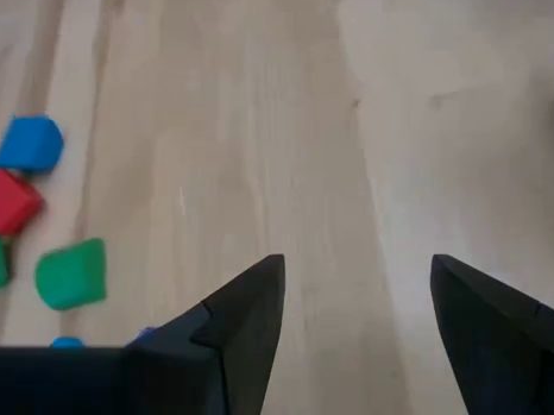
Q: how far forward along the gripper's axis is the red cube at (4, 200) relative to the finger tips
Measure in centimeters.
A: 13.5 cm
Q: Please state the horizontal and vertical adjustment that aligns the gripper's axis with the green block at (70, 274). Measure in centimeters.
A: 15.7 cm to the left, then 6.1 cm down
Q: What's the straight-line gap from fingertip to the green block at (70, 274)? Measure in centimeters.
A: 19.4 cm
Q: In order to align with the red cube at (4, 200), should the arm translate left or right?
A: Left
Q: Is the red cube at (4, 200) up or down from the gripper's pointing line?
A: Down
